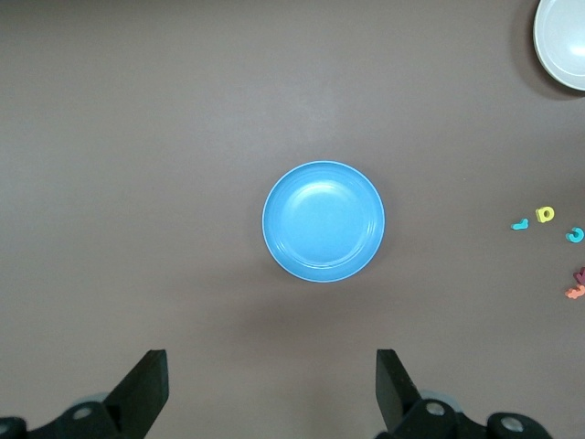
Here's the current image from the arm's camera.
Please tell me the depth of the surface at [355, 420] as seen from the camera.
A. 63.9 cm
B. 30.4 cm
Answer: A
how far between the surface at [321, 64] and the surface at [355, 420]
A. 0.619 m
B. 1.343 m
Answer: A
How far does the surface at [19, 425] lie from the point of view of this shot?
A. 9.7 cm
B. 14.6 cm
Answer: A
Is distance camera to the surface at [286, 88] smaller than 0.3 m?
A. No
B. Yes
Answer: A
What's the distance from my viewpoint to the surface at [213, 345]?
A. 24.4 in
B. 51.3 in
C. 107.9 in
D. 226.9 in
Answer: A
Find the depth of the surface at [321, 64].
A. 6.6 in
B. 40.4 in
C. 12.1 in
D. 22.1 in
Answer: D
